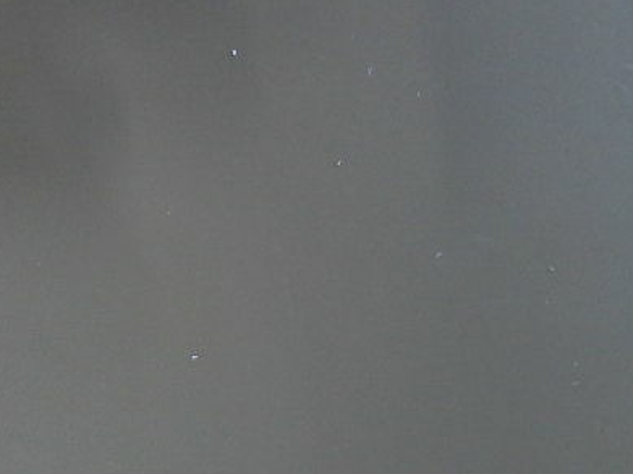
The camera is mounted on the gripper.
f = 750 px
spatial distance pixel column 235, row 93 to pixel column 347, row 262 (centimetres)	8.9
dist pixel column 606, row 377 to pixel column 541, row 311 (centimetres)	4.3
depth of pixel column 347, row 262 (centimetres)	33.4
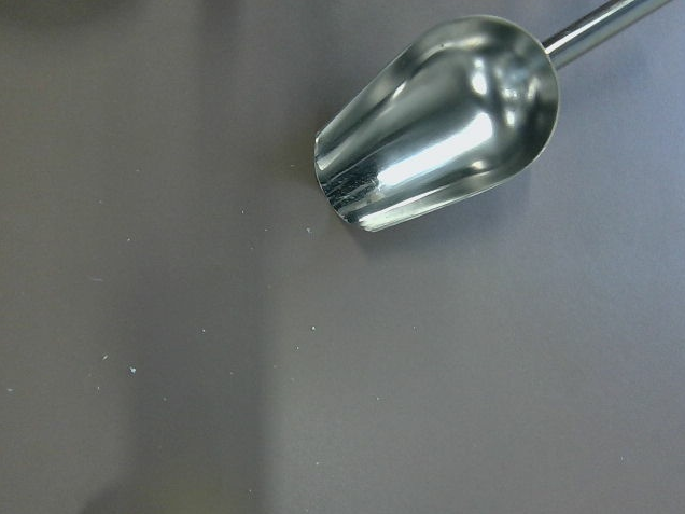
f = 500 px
spatial distance pixel column 289, row 295 to pixel column 548, row 478 (centimetres)	20.6
dist pixel column 395, row 87 to pixel column 47, row 225 (centimetres)	23.5
depth of pixel column 548, row 478 (centimetres)	32.3
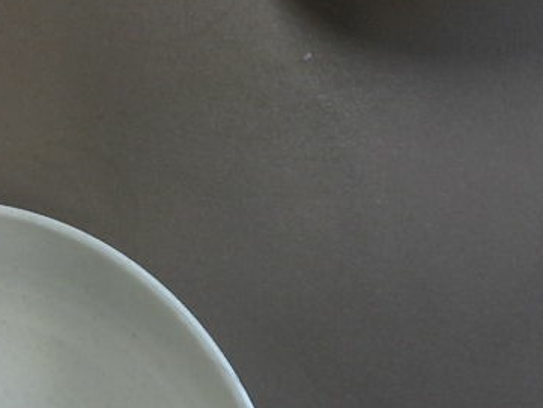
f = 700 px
spatial distance pixel column 435, row 265 to pixel column 403, row 101 (centimetres)	5.0
dist pixel column 327, row 235 to pixel column 327, row 130 (centimetres)	3.2
depth of pixel column 435, row 265 (centimetres)	19.3
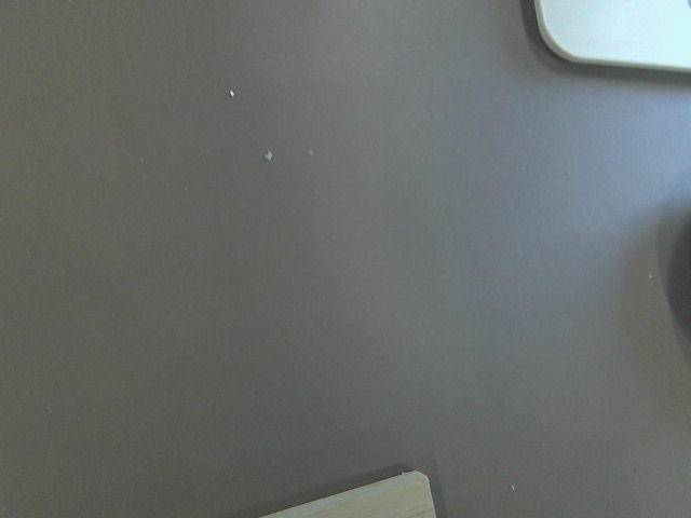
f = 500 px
spatial distance pixel column 180, row 386 to pixel column 117, row 237 (centimetres)	9.6
dist pixel column 457, row 190 to pixel column 447, row 370 (centimetres)	13.0
depth of pixel column 180, row 386 (centimetres)	29.4
